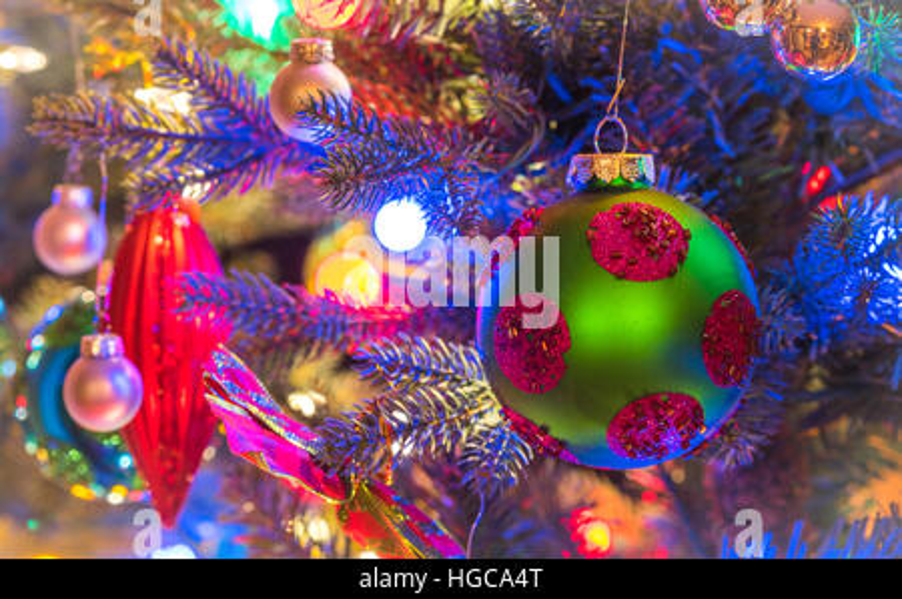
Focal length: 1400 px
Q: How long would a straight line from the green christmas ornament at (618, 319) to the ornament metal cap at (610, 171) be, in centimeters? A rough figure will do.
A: ~4 cm
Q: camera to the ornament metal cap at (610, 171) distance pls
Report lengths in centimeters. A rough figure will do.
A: The ornament metal cap at (610, 171) sits about 35 cm away.
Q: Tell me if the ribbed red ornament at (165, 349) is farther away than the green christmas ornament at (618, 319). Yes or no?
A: Yes
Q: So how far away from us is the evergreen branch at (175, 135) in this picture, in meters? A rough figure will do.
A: Roughly 0.43 m.
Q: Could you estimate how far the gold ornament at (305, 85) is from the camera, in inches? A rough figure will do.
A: I'd estimate 16 in.
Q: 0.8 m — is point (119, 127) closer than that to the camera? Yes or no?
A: Yes
